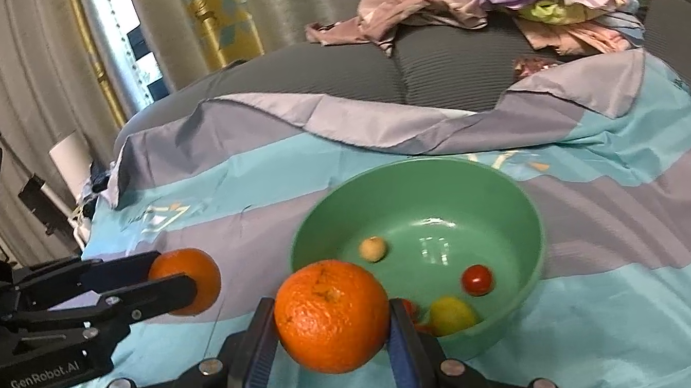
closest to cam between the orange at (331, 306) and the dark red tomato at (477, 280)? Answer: the orange
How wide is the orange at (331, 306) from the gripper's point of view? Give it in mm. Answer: 39 mm
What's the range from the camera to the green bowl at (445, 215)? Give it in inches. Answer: 12.3 in
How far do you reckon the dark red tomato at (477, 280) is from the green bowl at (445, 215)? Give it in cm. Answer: 8.8 cm
